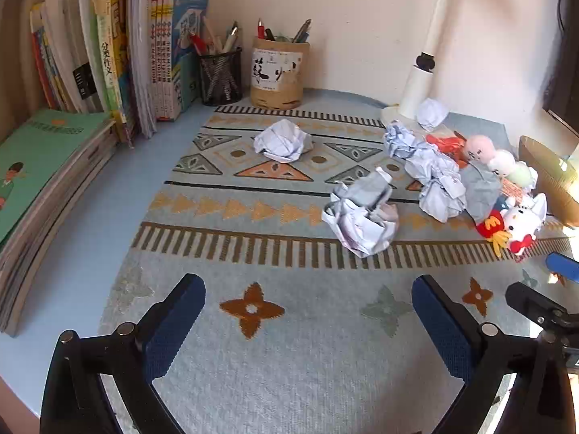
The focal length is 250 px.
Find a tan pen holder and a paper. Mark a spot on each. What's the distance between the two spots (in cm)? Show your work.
Tan pen holder: at (277, 63), depth ~ 34.3 cm
Paper: at (283, 142), depth ~ 27.9 cm
Difference across the image ~ 15.0 cm
Depth difference = 34.3 - 27.9 = 6.4 cm
Distance = sqrt(difference across the image**2 + depth difference**2) = sqrt(15.0**2 + 6.4**2) = 16.3 cm
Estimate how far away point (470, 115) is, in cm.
48.6
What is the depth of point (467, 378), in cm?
5.1
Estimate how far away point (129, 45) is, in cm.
20.6
